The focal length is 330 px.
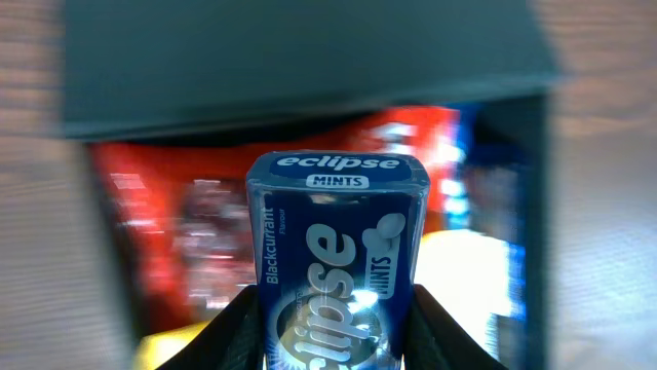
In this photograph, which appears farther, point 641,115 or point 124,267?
point 641,115

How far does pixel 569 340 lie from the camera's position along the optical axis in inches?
11.12

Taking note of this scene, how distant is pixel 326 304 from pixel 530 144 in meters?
0.138

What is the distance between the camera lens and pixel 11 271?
18.0cm

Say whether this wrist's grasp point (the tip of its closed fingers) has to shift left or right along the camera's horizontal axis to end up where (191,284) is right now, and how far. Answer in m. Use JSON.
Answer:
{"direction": "left", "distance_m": 0.058}

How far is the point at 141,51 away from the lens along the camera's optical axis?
11.4 cm

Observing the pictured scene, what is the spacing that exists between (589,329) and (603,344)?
25 mm

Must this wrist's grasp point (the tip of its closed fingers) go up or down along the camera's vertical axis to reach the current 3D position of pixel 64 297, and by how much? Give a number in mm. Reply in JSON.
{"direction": "down", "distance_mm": 30}

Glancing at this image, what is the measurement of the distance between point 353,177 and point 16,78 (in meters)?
0.196

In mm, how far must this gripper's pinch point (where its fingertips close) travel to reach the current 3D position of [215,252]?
66

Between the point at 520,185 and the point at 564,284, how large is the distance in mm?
161

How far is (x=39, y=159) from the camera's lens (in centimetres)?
17.5

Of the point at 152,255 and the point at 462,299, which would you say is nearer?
the point at 152,255

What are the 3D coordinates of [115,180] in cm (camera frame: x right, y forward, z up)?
(-8.1, 12.4, 0.2)

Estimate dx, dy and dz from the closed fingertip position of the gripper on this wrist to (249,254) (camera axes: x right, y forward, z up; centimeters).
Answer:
(-3.4, 5.0, 0.4)

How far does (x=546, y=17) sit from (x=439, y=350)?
26.1cm

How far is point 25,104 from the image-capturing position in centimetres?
17.0

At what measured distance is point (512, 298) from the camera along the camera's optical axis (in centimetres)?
18.4

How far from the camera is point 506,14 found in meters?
0.148

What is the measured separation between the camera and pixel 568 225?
26.4 centimetres

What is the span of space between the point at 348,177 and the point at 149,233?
9.9 centimetres

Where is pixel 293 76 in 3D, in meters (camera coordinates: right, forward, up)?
(-0.014, 0.121, 0.039)

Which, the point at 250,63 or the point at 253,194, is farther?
the point at 250,63

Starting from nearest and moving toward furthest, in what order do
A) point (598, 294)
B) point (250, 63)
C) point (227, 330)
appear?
1. point (227, 330)
2. point (250, 63)
3. point (598, 294)

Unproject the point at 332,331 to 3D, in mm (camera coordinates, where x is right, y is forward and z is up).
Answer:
(0, 79, -35)

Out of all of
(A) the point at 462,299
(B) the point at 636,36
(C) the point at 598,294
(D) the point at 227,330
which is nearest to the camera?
(D) the point at 227,330

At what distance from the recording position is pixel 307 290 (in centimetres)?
7.6
